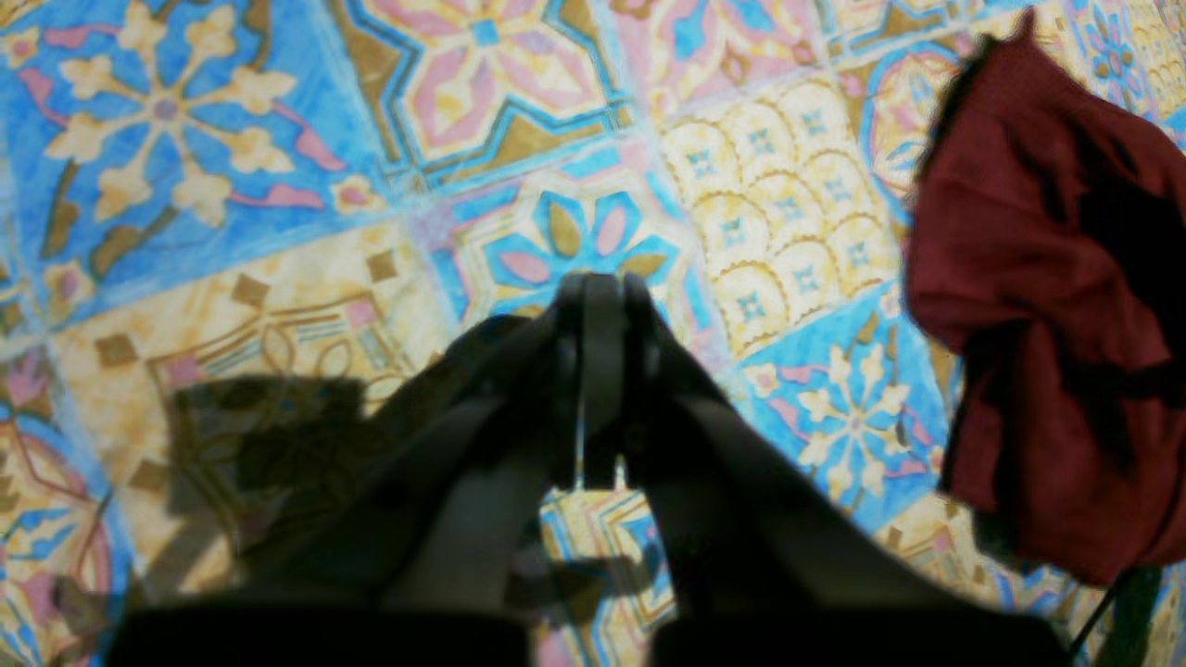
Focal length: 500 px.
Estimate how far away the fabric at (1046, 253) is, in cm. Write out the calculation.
Real span ≈ 24.0 cm
Edge pixels: (1046, 56), (1046, 560)
Span in pixels = 560 − 56 = 504 px
Distance = focal length × real span ÷ span in pixels = 500 × 24.0 ÷ 504 = 23.8 cm
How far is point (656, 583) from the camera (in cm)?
17.1
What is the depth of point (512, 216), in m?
0.159
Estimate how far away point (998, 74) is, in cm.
23.2
